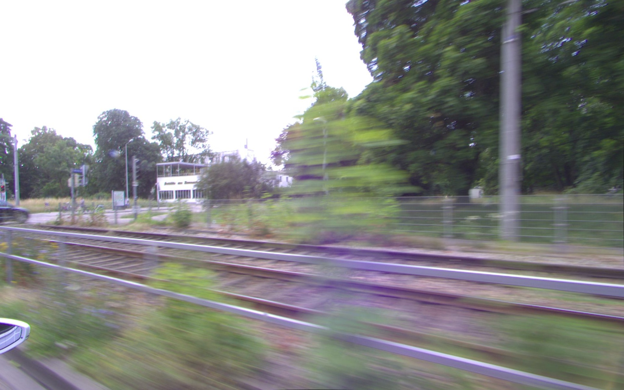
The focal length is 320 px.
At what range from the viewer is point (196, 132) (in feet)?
232

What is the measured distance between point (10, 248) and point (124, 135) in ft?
206

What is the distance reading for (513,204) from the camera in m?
8.35

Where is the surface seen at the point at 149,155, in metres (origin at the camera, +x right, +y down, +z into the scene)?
(-30.86, -8.25, 60.57)

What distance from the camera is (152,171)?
204 feet

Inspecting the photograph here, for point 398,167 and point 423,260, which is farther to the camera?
point 398,167

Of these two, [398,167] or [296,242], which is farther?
[398,167]

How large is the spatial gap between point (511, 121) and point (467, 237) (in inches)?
150

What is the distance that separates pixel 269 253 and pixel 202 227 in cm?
794

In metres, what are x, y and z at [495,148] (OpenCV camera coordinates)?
(6.23, -1.72, 10.87)

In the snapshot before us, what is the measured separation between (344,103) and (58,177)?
87.5m

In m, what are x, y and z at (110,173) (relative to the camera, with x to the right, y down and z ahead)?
(-36.34, -4.73, 57.60)

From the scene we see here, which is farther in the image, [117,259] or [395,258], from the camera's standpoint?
[117,259]

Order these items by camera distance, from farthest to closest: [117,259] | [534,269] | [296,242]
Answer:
1. [296,242]
2. [117,259]
3. [534,269]

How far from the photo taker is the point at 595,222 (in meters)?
10.5

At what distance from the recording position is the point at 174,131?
2766 inches

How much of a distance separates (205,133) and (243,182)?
192 feet

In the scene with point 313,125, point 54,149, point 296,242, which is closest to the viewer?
point 313,125

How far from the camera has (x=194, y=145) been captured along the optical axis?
76.3 metres

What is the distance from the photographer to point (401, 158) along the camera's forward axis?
1549 centimetres

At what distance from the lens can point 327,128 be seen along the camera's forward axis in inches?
81.1

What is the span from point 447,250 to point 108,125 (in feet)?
228

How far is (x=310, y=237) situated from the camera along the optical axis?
10.3 m
